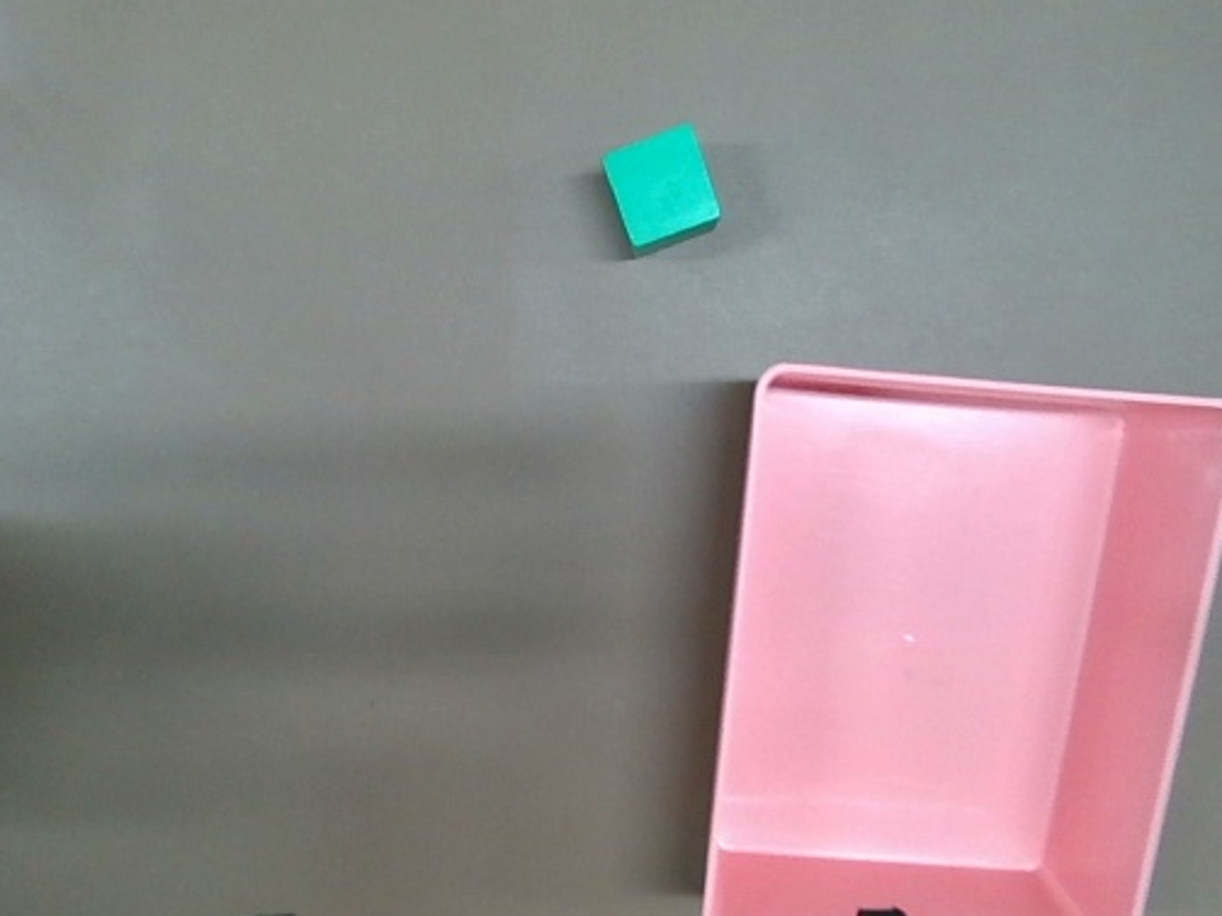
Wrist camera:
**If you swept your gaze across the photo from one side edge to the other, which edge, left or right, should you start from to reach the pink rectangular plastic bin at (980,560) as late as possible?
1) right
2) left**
2

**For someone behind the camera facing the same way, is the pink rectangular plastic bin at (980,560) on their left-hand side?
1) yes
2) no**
2

